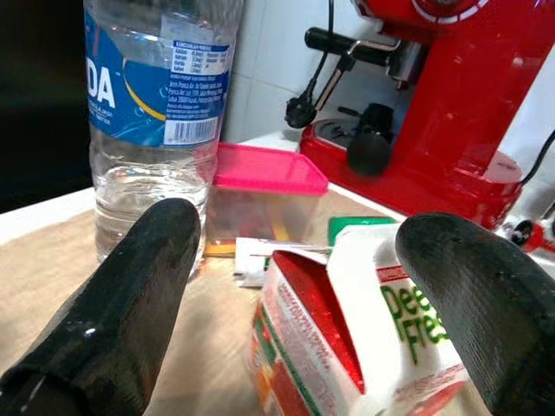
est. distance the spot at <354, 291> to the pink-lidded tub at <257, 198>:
12.2 centimetres
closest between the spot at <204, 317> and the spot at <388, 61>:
the spot at <204, 317>
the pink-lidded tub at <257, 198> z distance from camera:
22.0 centimetres
